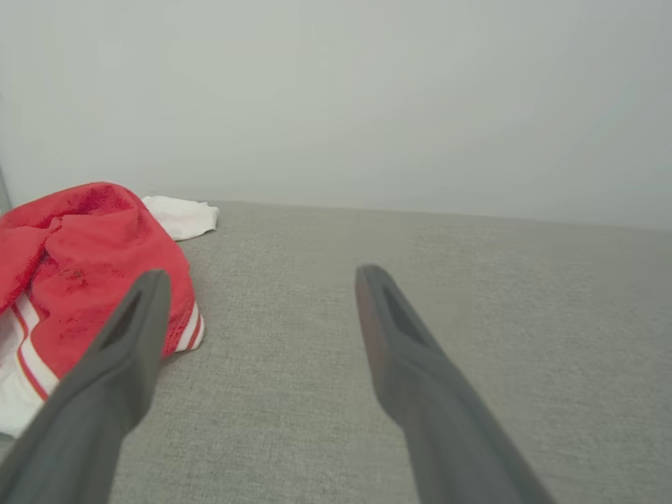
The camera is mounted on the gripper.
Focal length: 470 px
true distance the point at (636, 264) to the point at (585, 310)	10.6 cm
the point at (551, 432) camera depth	25.5 cm
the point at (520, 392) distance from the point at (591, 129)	49.4 cm
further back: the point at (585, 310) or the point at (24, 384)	the point at (585, 310)
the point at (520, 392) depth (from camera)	27.7 cm
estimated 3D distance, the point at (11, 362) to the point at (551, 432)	30.0 cm
